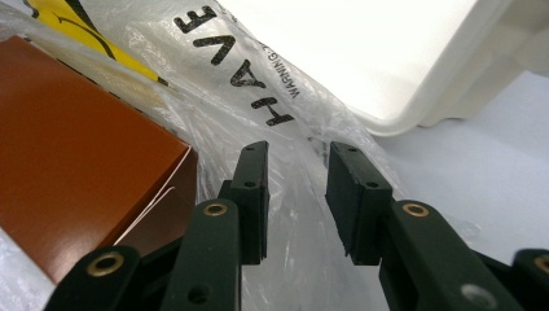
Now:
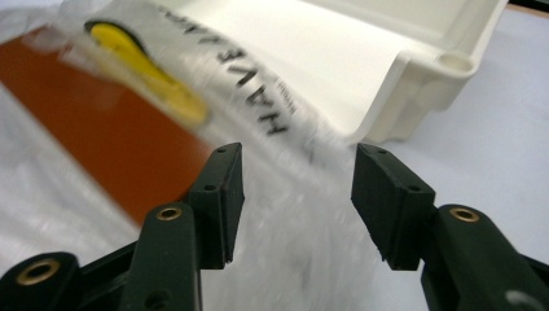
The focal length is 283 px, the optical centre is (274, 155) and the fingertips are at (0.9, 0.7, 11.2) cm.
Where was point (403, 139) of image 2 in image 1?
[464, 118]
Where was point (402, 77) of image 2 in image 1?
[499, 22]
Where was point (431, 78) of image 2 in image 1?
out of view
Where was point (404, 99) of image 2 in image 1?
[491, 57]
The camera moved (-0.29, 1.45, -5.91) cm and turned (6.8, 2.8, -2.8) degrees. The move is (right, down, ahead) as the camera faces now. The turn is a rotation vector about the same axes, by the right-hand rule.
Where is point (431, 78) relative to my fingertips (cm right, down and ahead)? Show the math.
Same point in image 1: out of view, so can't triangulate
Depth ≈ 13.8 cm
Right of the camera ≈ 7.8 cm
Down from the camera ≈ -3.8 cm
Offset = (right, down, depth) − fingertips = (7.8, -3.8, 13.8) − (0.9, 0.7, 11.2) = (6.9, -4.5, 2.6) cm
If I closed now, would that point be between the fingertips? no
